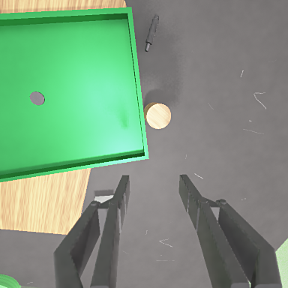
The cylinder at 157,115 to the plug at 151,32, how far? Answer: Roughly 12 cm
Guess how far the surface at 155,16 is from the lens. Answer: Roughly 21 cm
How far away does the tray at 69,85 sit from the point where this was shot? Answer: Roughly 22 cm
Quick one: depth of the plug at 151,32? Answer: Roughly 21 cm
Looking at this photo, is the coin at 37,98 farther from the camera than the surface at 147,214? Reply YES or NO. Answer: NO
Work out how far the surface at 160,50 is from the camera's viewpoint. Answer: Roughly 23 cm
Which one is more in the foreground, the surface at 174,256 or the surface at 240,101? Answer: The surface at 240,101
